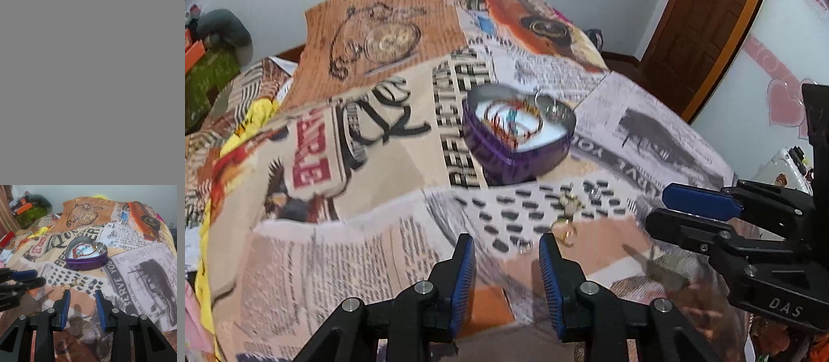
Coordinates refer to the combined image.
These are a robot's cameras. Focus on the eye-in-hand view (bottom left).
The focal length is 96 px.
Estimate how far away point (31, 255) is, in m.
0.304
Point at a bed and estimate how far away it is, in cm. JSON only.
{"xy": [154, 275], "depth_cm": 16.5}
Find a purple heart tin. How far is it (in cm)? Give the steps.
Location: (86, 261)
Edge pixels: (65, 253), (107, 253)
Size in the image = 107 - 65 = 42 px
True size: about 9.7 cm
Distance from the camera = focal length * true size / size in the image = 96 * 9.7 / 42 = 22.2 cm
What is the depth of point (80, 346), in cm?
9.2
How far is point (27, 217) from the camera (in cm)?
122.9
